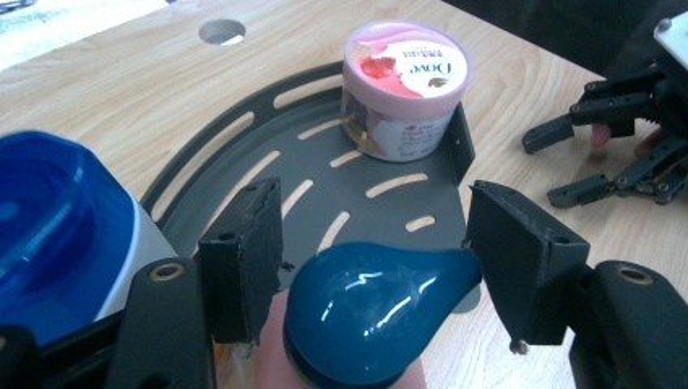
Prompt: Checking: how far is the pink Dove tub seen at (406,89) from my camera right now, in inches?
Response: 9.5

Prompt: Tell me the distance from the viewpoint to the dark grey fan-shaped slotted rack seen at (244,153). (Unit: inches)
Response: 11.4

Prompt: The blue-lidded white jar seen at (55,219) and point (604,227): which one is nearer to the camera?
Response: blue-lidded white jar seen at (55,219)

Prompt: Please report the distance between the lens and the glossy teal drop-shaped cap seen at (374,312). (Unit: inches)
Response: 2.7

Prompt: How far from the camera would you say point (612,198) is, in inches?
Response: 11.6

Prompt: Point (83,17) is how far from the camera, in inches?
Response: 54.1

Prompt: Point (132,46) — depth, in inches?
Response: 14.1

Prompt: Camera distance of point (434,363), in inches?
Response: 8.3

